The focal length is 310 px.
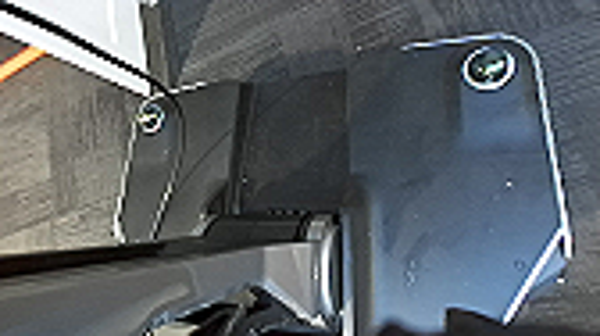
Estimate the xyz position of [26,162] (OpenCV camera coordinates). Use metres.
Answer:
(-0.915, -0.028, 1.070)

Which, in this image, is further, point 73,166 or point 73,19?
point 73,166

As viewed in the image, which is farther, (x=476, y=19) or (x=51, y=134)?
(x=51, y=134)

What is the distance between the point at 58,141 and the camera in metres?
1.018

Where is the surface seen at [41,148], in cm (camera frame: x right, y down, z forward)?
(-84.9, -7.6, 105.0)

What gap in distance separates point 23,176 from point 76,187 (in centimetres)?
28.5

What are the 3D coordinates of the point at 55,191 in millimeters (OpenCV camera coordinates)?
(-755, 65, 991)

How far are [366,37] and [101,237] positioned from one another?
2.892ft

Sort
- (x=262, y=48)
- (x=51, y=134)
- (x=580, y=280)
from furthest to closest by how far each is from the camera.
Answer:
(x=51, y=134), (x=262, y=48), (x=580, y=280)

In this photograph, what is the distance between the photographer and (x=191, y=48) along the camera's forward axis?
841 millimetres

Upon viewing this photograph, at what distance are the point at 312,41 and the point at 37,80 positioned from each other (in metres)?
1.032

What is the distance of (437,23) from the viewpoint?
616mm

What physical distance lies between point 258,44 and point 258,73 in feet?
0.244

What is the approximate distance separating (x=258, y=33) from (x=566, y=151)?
0.669 metres

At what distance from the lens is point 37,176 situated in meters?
1.037

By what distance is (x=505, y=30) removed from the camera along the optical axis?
570 mm

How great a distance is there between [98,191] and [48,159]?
0.898ft

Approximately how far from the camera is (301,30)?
28.50 inches

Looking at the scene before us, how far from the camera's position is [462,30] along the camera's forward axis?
0.598m

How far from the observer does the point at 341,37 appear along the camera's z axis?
0.683 m

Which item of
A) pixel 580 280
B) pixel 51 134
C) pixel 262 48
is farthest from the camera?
pixel 51 134

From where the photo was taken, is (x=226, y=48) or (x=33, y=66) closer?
(x=226, y=48)

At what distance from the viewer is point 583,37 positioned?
0.529 m
